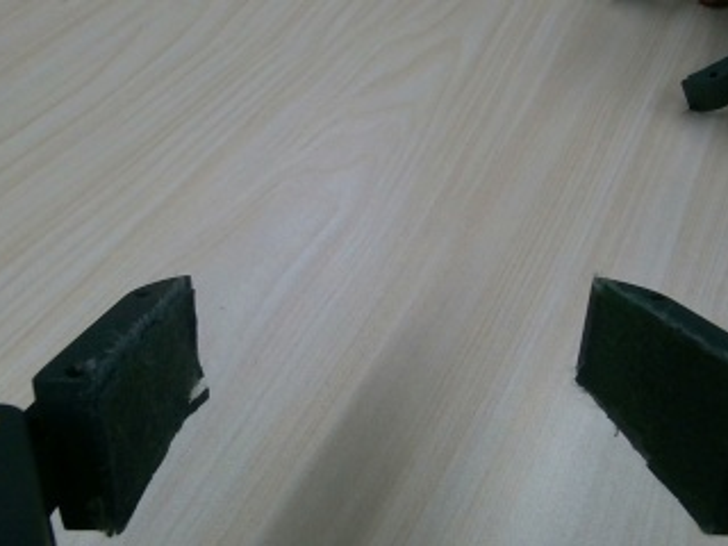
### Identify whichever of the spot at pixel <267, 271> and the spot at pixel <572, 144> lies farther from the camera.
the spot at pixel <572, 144>

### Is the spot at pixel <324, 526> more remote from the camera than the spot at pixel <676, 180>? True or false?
false

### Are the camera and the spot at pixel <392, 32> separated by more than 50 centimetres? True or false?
false

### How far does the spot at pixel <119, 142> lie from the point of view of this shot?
about 21.0 centimetres

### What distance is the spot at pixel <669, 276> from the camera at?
about 19.8 centimetres

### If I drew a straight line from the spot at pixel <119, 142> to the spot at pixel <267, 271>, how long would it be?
about 9.3 centimetres

